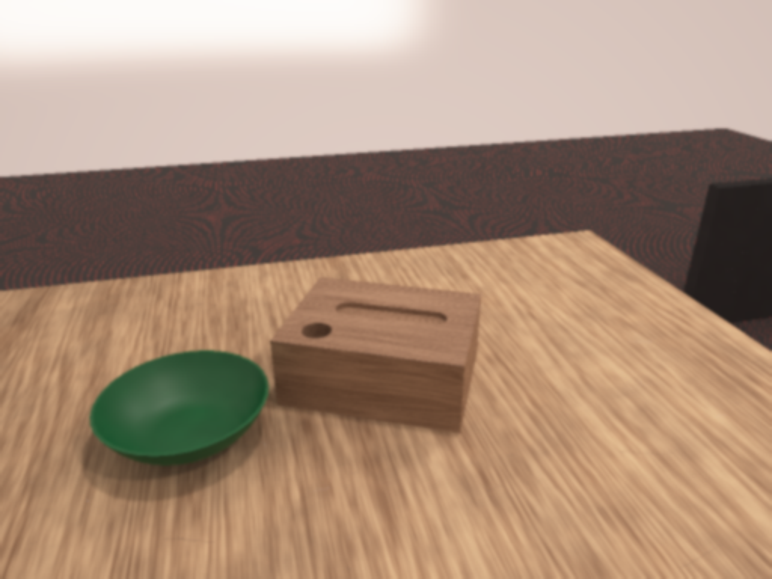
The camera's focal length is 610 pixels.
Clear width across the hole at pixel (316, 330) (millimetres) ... 30
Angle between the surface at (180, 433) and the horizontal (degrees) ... 0
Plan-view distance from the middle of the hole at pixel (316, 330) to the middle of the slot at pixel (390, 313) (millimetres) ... 78
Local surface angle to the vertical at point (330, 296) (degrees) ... 90
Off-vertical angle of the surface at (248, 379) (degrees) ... 33
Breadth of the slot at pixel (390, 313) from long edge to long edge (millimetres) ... 27
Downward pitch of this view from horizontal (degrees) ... 27
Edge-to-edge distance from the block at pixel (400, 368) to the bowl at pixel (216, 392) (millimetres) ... 9
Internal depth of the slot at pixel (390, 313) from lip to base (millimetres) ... 7
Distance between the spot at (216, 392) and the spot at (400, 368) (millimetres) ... 193
